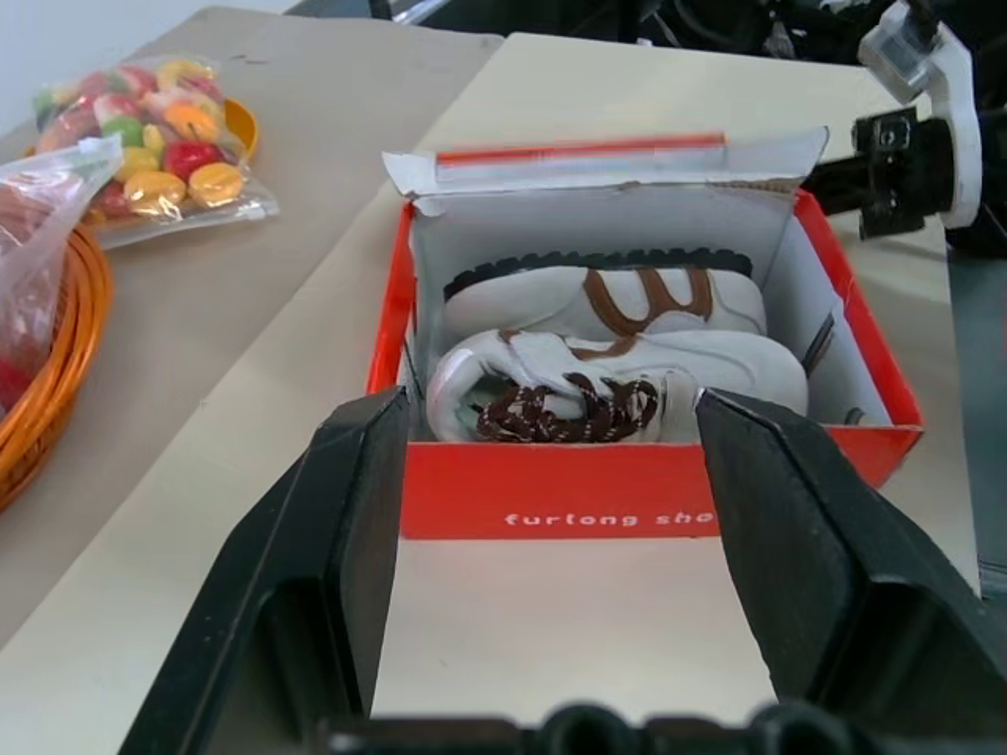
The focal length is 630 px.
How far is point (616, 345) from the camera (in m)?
0.24
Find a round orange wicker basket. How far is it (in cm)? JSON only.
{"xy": [36, 420], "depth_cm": 25.5}
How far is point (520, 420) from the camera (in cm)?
22.7
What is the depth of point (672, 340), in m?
0.24
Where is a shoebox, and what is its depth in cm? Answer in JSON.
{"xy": [483, 208], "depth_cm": 28.7}
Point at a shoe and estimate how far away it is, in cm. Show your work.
Location: (512, 386)
Edges: (428, 386), (806, 386)
Span in pixels = 806 - 428 = 378 px
Physical span ≈ 14.0 cm
Distance = focal length × physical span / span in pixels = 630 × 14.0 / 378 = 23.3 cm
